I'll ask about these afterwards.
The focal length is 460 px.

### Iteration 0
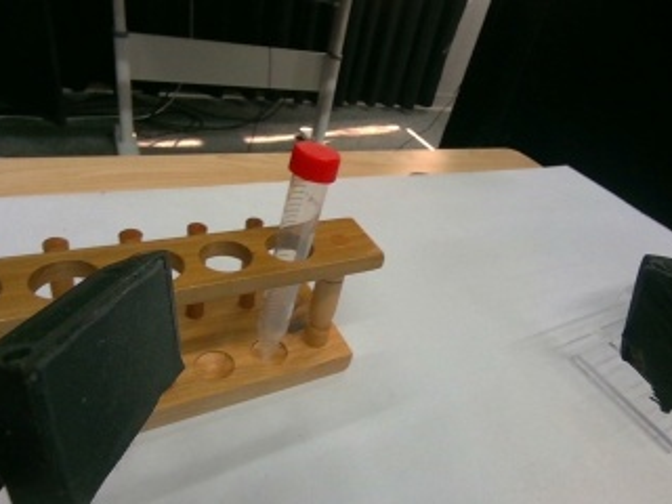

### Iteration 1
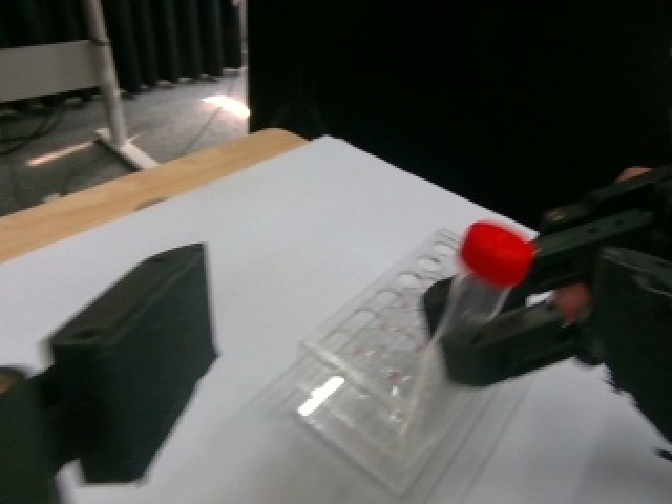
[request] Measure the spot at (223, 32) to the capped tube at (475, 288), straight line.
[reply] Approximately 257.1cm.
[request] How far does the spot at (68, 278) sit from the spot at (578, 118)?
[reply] Approximately 101.7cm.
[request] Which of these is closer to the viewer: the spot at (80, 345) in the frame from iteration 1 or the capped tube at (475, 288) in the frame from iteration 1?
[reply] The spot at (80, 345) in the frame from iteration 1.
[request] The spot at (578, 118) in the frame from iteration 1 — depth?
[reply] Approximately 98.1cm.
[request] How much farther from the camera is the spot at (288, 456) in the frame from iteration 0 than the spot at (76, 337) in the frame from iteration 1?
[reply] 15.4cm.
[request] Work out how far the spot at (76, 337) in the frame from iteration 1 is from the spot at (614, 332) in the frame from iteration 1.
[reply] Approximately 9.0cm.
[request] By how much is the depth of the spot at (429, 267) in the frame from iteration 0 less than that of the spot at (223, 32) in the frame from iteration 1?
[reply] 198.5cm.
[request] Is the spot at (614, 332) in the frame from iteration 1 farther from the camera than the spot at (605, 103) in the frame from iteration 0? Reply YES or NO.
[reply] NO.
